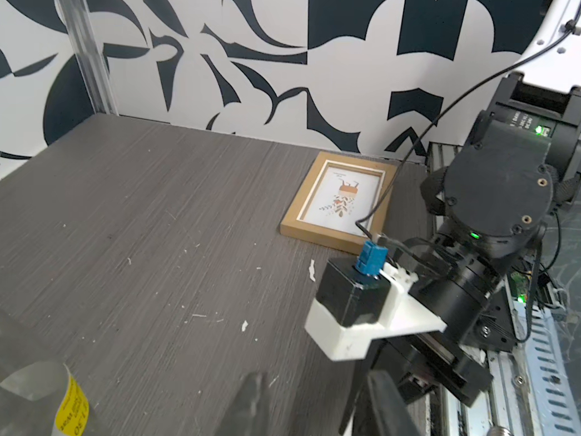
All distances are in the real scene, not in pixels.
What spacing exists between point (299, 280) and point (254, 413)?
1.381ft

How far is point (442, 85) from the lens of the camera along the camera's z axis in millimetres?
658

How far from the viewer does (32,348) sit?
0.26 metres

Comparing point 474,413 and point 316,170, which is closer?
point 474,413

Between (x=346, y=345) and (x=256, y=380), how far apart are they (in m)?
0.13

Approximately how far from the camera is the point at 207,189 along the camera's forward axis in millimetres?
638

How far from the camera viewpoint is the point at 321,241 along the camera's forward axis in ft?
1.77

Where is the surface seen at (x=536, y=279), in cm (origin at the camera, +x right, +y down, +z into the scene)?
(30.9, 7.1, 45.9)

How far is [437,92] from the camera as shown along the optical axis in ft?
2.19

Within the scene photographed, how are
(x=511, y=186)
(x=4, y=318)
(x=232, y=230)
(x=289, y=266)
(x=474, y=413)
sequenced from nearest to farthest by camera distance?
(x=511, y=186) → (x=4, y=318) → (x=474, y=413) → (x=289, y=266) → (x=232, y=230)

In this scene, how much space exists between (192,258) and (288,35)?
0.42 m

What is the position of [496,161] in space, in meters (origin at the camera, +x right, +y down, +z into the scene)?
(0.123, -0.032, 0.213)

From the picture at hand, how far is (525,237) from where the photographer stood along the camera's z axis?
22.2cm

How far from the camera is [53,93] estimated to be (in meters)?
0.76

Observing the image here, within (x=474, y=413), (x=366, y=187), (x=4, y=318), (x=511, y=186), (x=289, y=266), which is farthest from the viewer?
(x=366, y=187)

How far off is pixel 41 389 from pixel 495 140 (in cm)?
32.0

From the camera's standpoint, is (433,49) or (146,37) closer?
(433,49)

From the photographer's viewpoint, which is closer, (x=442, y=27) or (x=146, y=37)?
(x=442, y=27)

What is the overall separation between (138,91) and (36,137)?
215 millimetres

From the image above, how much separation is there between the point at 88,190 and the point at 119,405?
0.37m

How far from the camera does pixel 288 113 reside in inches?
30.53

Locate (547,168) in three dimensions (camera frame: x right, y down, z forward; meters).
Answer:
(0.149, -0.027, 0.206)

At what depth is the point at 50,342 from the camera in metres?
0.45
